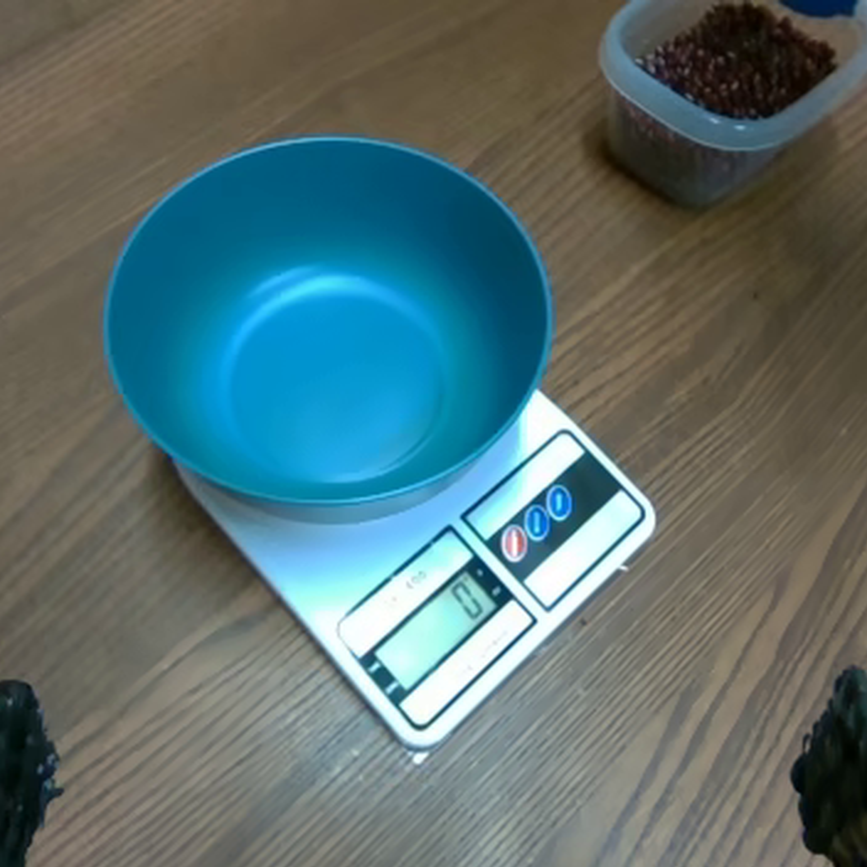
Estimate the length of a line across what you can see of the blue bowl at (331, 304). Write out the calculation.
True span ≈ 16.7 cm
Opposite edges: (104, 321), (550, 321)
Apparent span = 550 - 104 = 446 px
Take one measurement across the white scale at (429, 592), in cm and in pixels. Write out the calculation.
True span ≈ 15.0 cm
Opposite edges: (299, 618), (552, 406)
Apparent span = √((552 - 299)² + (618 - 406)²) = 330 px
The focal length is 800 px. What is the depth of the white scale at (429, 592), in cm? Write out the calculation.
Distance = focal length × true span / apparent span = 800 × 15.0 / 330 = 36.4 cm
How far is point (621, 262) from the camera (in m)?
0.45
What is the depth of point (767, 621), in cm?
36.1
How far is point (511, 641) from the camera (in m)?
0.34
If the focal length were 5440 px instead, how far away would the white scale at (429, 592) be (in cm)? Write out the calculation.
Distance = focal length × true span / apparent span = 5440 × 15.0 / 330 = 247.3 cm
